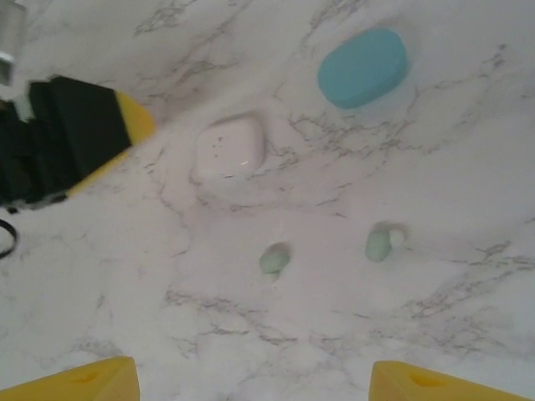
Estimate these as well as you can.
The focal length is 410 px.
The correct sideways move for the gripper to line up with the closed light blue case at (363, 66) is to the right.
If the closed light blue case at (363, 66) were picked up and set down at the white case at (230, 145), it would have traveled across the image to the left.
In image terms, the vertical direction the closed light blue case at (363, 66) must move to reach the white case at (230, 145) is down.
